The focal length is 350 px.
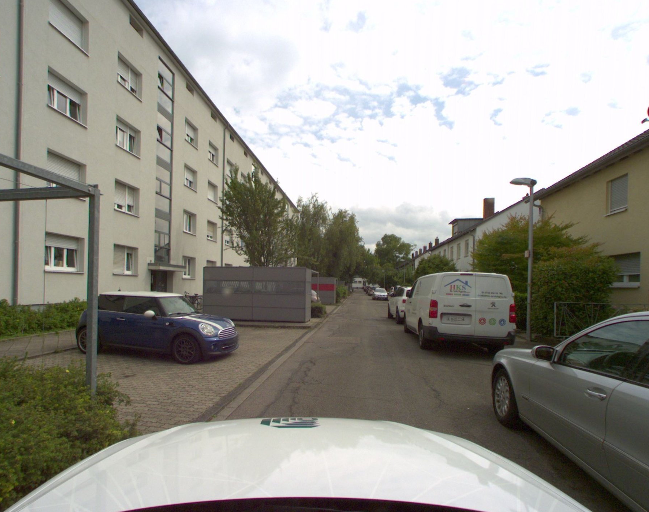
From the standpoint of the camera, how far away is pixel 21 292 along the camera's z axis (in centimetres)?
997

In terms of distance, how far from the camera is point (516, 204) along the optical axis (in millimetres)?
28640

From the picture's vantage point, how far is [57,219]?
37.5 feet

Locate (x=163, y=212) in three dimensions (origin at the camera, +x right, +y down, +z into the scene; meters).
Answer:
(-8.85, -2.37, 18.47)

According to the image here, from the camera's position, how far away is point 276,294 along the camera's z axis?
566 inches

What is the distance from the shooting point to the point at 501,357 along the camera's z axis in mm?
4183

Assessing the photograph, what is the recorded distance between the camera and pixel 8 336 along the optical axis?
779 cm

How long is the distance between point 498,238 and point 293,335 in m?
8.18

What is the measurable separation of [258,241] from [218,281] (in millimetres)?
4623

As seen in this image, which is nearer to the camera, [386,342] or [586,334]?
[586,334]

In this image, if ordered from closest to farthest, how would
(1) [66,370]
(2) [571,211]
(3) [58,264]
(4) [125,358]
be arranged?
(1) [66,370] < (4) [125,358] < (3) [58,264] < (2) [571,211]

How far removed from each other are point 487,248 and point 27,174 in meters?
14.5

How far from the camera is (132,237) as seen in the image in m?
15.6

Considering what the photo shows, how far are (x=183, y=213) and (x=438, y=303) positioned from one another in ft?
57.5

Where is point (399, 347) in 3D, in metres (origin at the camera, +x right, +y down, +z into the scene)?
(1.82, 2.28, 8.87)

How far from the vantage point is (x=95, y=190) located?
2802 mm

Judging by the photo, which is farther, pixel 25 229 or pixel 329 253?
pixel 329 253

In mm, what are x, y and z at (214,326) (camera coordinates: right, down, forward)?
(-2346, 1472, 7066)

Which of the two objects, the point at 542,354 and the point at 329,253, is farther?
the point at 329,253

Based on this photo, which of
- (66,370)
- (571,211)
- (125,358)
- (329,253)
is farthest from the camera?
(329,253)

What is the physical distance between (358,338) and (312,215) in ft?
118

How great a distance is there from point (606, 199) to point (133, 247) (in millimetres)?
19468

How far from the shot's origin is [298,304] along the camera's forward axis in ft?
46.8
